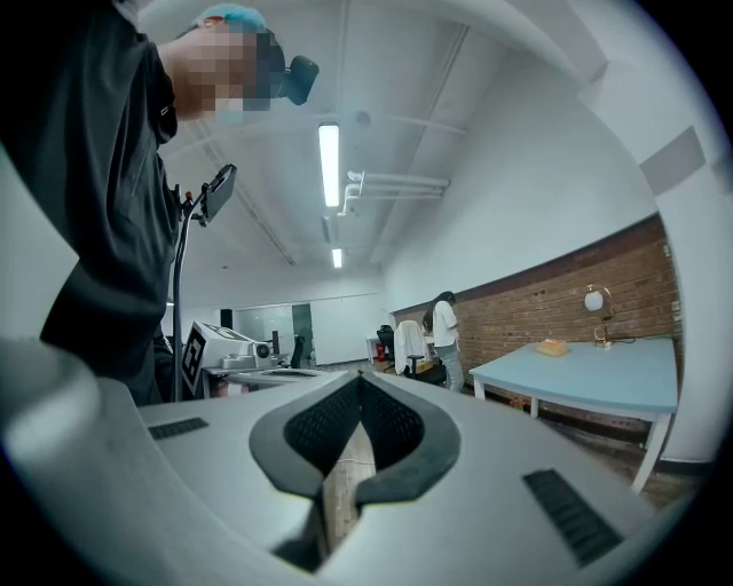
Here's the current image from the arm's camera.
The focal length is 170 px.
How far does the camera sit from the spot at pixel (230, 206)?
(1) 14.2 feet (2) 8.0 feet
Answer: 2
Camera-to-spot at pixel (239, 279) range?
(1) 28.6 feet (2) 9.1 feet (3) 16.1 feet (4) 50.8 feet
Answer: 3
Work out how much farther the spot at pixel (277, 215) lies from the camera than the spot at pixel (391, 182) does.
(1) 3.3 feet (2) 1.7 feet
Answer: 1
Depth of the spot at pixel (355, 224) minus depth of the spot at pixel (417, 189)?
(1) 7.3 feet (2) 3.5 feet (3) 0.8 feet (4) 1.7 feet
Answer: 2
please estimate depth for the spot at pixel (414, 269)
(1) 11.5 feet (2) 16.7 feet
Answer: 1
Please estimate how far the spot at pixel (230, 206) lies from the spot at pixel (239, 279).
(1) 10.5 feet (2) 76.7 feet (3) 20.4 feet (4) 39.6 feet
Answer: 1
